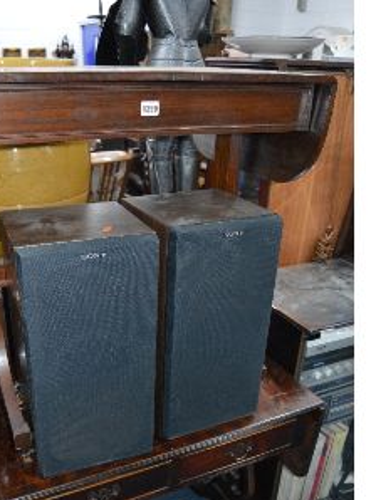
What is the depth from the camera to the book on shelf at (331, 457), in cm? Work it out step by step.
Edge pixels: (336, 423), (326, 497)
Real size across the line of sight ≈ 24.6 cm
Apparent size = √((336 − 326)² + (497 − 423)²) = 75 px
Focal length ≈ 500 px
Depth = focal length × real size ÷ apparent size = 500 × 24.6 ÷ 75 = 164.0 cm
